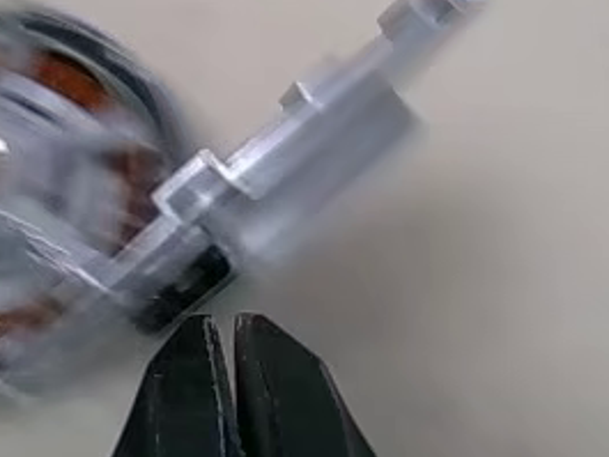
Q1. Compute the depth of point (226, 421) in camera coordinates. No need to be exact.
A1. ~3 inches

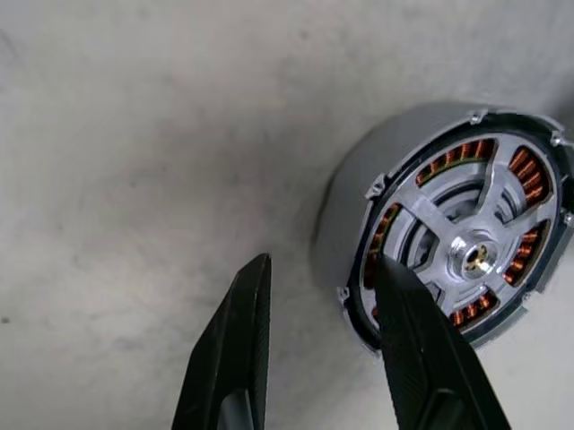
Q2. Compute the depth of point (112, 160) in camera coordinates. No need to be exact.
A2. ~4 inches

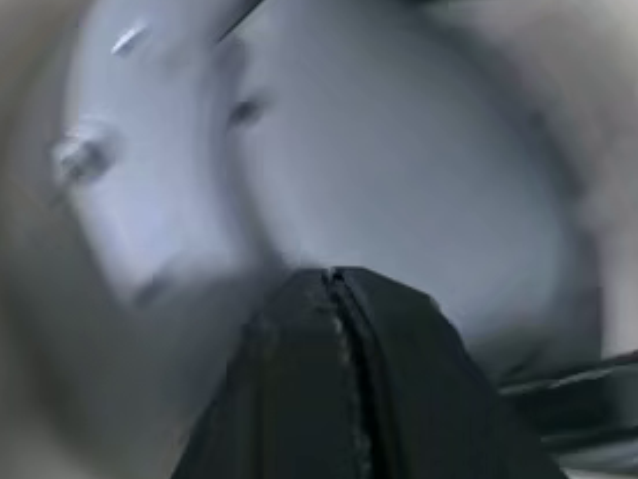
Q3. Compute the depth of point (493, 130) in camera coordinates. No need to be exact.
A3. ~6 inches

